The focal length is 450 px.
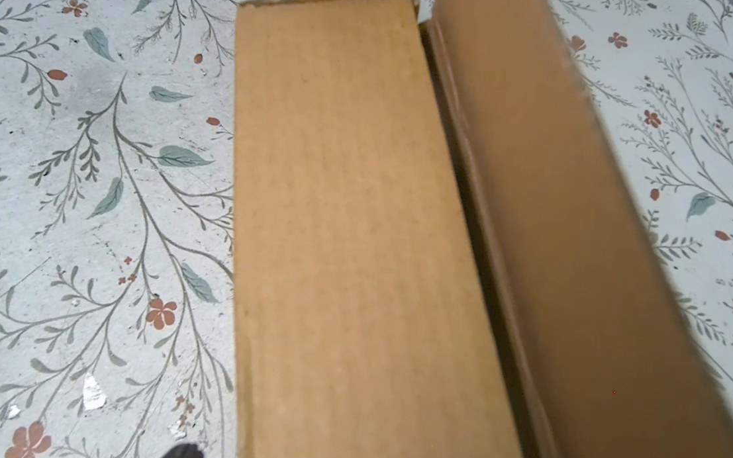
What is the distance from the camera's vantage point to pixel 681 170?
319 mm

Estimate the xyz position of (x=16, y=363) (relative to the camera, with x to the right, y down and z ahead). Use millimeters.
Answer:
(-167, 60, 220)

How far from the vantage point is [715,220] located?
0.306 m

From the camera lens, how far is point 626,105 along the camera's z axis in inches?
13.23

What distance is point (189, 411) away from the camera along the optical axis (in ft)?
0.728

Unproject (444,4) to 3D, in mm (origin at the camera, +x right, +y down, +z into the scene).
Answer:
(20, -55, 114)

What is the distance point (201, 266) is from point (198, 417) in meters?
0.072

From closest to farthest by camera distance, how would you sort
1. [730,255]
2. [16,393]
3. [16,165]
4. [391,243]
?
1. [391,243]
2. [16,393]
3. [16,165]
4. [730,255]

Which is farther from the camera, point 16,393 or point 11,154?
point 11,154

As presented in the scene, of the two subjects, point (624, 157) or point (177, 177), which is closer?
point (177, 177)

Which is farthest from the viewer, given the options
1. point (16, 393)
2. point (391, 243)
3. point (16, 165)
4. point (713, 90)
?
point (713, 90)

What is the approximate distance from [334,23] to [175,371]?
18.3cm

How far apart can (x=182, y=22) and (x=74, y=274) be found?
17.5cm

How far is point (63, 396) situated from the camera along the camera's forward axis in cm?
21.8

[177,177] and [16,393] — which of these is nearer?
[16,393]

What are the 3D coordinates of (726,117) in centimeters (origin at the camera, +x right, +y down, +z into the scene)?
(28.5, -8.3, 34.5)

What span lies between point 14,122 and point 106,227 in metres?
0.089

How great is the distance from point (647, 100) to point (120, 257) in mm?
381

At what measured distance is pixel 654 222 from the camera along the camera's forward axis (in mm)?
298

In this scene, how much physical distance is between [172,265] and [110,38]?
160 mm

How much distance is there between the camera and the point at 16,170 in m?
0.256

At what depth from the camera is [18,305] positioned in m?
0.230

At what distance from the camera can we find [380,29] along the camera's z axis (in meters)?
0.116
